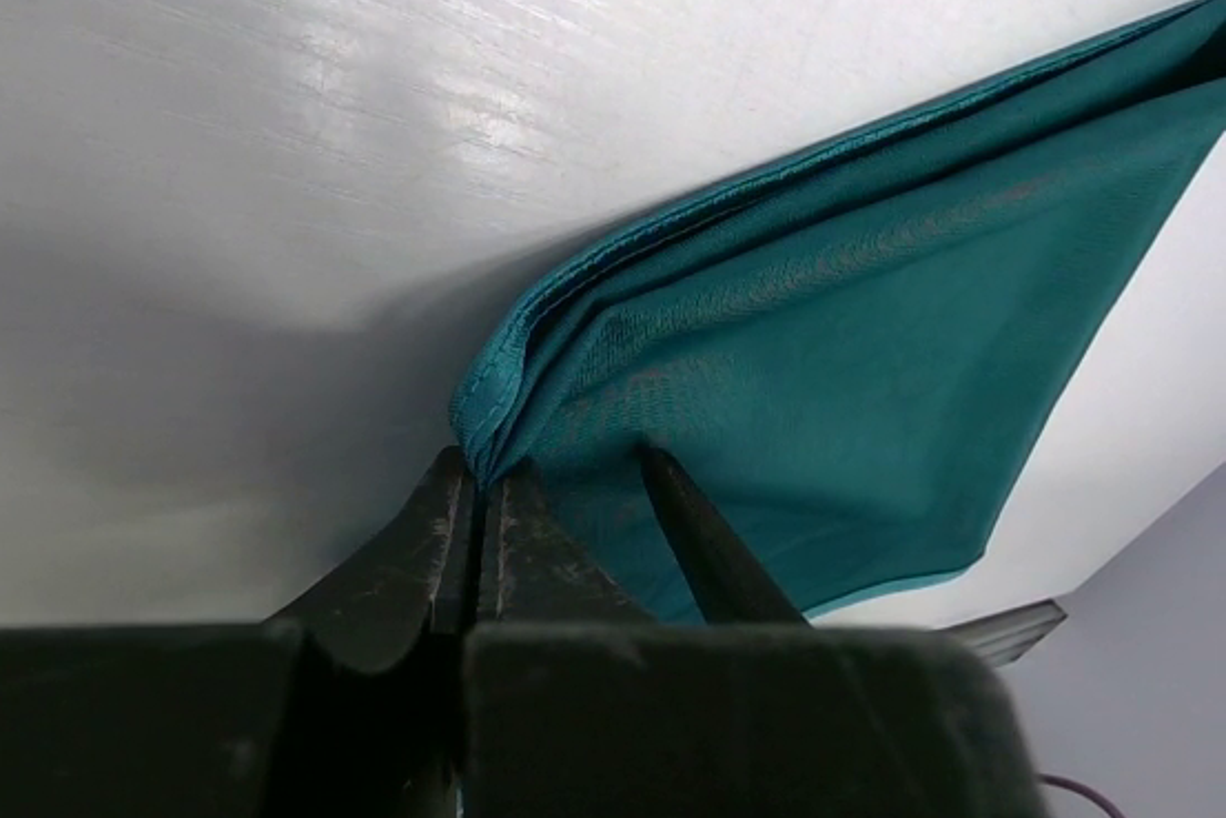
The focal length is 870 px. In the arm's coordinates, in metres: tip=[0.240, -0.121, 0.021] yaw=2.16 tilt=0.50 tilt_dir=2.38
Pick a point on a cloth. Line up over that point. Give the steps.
Cloth: pixel (850, 331)
Where the gripper would land: (449, 404)
Error right in the image ≈ 0.096 m
Error up in the image ≈ -0.017 m, after correcting for the viewing angle (in raw pixels, the point is above the landing spot)
Image right, in the arm's axes = (cos(yaw), sin(yaw)) = (cos(2.16), sin(2.16)) = (-0.556, 0.831)
Image up, in the arm's axes = (-sin(yaw), cos(yaw)) = (-0.831, -0.556)
Move = error right * image right + error up * image up = 0.096 * (-0.556, 0.831) + (-0.017) * (-0.831, -0.556) = (-0.039, 0.089) m
Goal = tip + move = (0.240, -0.121) + (-0.039, 0.089) = (0.201, -0.032) m
Distance to move = sqrt((-0.039)^2 + 0.089^2) = 0.097 m
Lined up before the move (within 0.02 m)? 0.097 >= 0.02, so no
